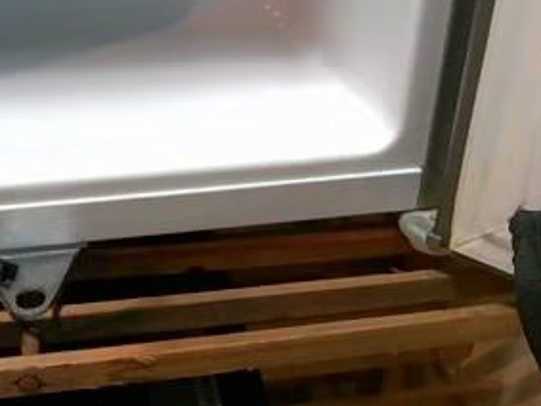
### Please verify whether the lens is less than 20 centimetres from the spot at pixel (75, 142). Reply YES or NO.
NO

